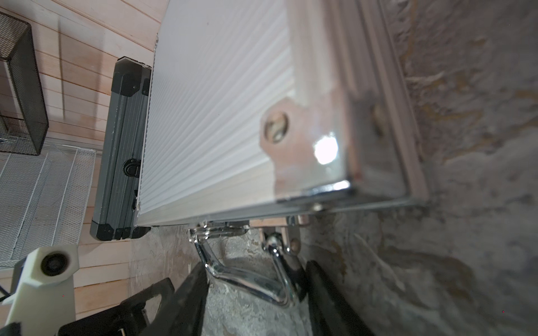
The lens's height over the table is 0.09 m.
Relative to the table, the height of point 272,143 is 0.06 m.
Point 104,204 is 0.09 m above the table.
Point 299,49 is 0.06 m above the table.
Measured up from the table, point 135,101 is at 0.07 m.
